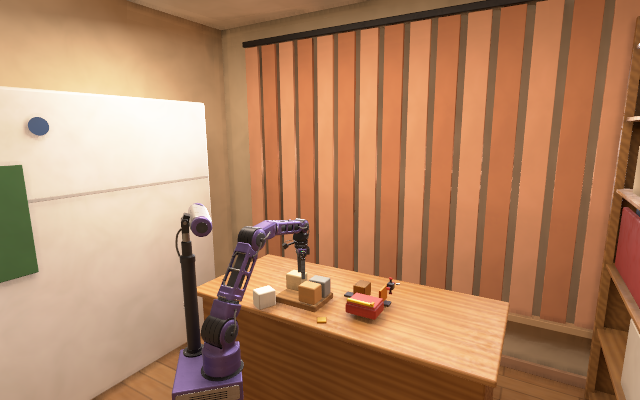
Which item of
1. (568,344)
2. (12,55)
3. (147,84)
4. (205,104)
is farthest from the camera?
(205,104)

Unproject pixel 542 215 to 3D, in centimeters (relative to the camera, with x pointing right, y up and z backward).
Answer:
(149.6, -10.4, -245.9)

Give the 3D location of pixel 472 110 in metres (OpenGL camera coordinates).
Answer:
(1.036, 0.608, -2.485)

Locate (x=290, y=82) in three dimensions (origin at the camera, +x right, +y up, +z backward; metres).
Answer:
(-0.256, 1.021, -3.178)

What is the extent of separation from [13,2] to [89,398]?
2.493 m

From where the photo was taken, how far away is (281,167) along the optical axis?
3.492 m

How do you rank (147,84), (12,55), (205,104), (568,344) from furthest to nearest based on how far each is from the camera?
(205,104), (147,84), (568,344), (12,55)

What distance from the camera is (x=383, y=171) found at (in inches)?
113.33

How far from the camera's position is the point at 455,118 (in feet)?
8.651

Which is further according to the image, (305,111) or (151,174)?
(305,111)

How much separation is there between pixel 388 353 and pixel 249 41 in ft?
9.497

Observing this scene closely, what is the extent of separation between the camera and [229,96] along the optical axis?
3677 mm

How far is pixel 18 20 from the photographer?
7.267 feet

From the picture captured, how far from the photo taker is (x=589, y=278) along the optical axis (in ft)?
7.550

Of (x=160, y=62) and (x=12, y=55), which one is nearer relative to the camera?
(x=12, y=55)

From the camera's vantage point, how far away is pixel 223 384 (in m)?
1.297

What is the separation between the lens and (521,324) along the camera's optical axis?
2.635 meters

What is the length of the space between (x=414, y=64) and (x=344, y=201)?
1.190 meters

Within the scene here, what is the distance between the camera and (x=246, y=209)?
3.807 metres

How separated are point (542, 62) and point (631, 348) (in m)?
1.627

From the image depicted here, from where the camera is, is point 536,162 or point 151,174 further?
point 151,174

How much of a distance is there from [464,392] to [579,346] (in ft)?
5.154

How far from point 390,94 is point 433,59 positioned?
0.382 metres
